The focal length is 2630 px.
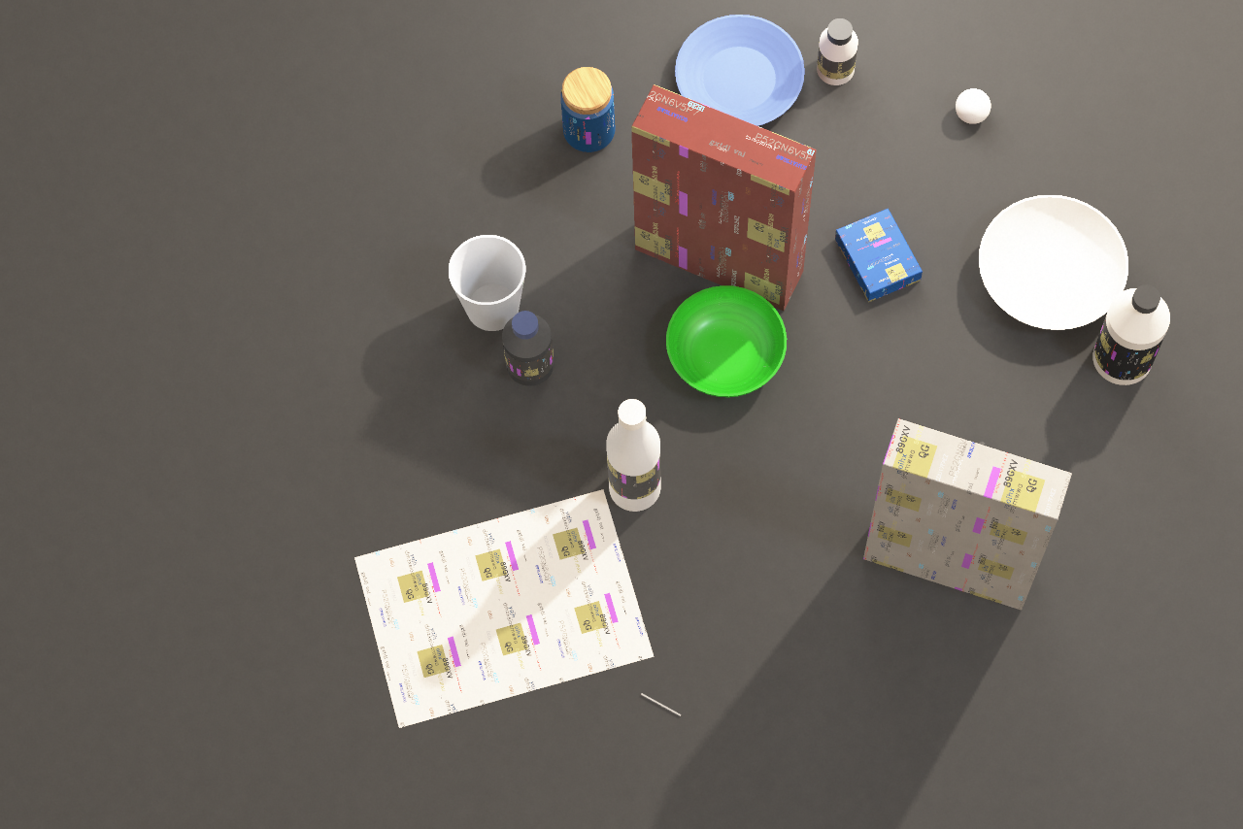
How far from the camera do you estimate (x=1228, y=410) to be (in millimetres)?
3064

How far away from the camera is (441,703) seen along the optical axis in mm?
2948

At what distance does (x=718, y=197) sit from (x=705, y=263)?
183 millimetres

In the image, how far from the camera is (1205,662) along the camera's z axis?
2.949 metres

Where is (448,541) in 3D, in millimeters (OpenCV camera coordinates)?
(-199, 146, 3020)

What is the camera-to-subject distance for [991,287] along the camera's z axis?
3101mm

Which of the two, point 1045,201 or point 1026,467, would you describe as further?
point 1045,201

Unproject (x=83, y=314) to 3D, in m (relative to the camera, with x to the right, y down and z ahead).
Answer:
(-0.642, -0.120, 3.137)

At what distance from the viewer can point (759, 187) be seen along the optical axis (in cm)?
286.1

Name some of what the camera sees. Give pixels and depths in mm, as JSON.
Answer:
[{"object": "ball", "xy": [973, 106], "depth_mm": 3176}, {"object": "bowl", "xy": [725, 341], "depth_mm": 3104}]

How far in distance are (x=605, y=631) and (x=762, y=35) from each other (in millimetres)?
789

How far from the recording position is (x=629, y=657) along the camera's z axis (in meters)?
2.964

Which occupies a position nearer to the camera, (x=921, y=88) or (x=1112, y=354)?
(x=1112, y=354)

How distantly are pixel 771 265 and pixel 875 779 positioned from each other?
59.7 centimetres

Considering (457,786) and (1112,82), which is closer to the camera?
(457,786)

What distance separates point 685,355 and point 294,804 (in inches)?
27.15

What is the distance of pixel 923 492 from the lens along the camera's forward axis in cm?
275.4

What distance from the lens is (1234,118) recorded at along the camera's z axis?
320.8 centimetres
